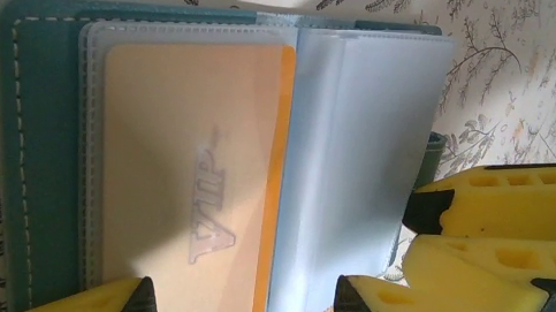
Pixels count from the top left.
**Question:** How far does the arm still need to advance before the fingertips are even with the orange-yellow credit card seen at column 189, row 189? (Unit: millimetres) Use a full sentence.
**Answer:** Counting only the direction the gripper points, the orange-yellow credit card seen at column 189, row 189 is ahead of the jaw tips by 14 mm.

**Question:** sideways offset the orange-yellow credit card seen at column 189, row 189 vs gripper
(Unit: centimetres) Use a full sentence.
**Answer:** Taken left-right from the claw, the orange-yellow credit card seen at column 189, row 189 is located 1.2 cm left.

